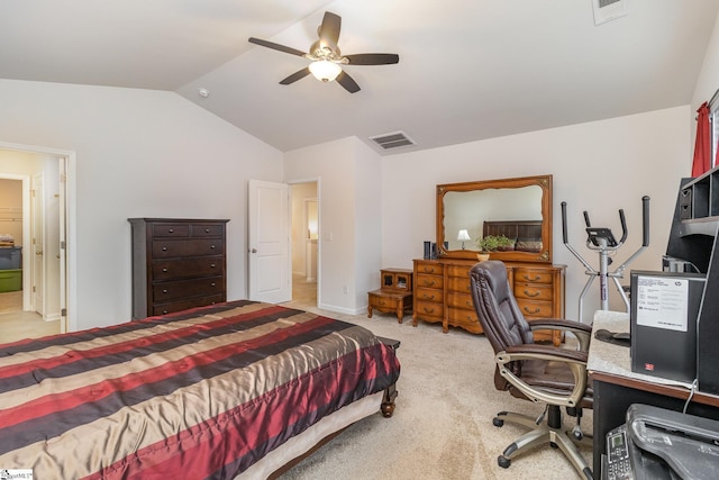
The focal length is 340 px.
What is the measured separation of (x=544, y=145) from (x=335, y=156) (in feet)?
9.19

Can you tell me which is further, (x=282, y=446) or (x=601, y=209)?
(x=601, y=209)

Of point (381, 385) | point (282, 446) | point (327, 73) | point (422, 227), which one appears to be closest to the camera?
point (282, 446)

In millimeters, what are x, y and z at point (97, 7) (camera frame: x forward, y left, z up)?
(2387, 1862, 1651)

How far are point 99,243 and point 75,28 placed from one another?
2287mm

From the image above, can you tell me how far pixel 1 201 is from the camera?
7094 millimetres

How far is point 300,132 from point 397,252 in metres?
2.36

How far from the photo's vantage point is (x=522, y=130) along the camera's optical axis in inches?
162

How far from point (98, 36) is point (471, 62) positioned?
319 centimetres

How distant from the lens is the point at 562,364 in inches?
81.0

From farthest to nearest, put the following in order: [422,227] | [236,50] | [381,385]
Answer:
[422,227], [236,50], [381,385]

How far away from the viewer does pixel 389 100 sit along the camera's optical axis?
3875 mm

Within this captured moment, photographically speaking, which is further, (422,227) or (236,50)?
(422,227)

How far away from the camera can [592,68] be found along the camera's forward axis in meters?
2.94

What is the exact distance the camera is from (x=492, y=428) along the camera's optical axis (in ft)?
7.04

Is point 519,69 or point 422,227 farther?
point 422,227

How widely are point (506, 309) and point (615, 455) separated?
1283 mm

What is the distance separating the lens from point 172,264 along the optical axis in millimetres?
3898

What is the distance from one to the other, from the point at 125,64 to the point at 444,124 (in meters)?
3.52

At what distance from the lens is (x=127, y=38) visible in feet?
9.32

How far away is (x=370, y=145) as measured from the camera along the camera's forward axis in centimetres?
512

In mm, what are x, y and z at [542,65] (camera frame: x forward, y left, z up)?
(3000, -1629, 1554)

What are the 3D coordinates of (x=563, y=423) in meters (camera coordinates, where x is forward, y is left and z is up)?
(2.17, -1.32, -1.18)
